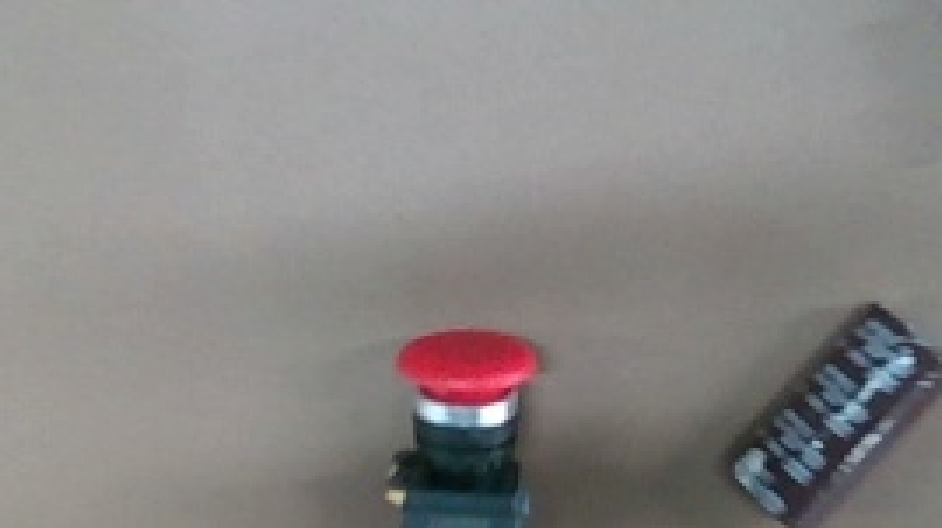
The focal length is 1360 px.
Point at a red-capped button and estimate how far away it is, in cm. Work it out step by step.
Location: (467, 368)
Edge pixels: (397, 367), (537, 367)
Apparent size = 537 - 397 = 140 px
Actual size ~ 3.8 cm
Depth = focal length * actual size / apparent size = 1360 * 3.8 / 140 = 36.9 cm
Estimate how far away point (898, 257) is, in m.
0.372
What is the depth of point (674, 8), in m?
0.366
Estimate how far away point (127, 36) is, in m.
0.386
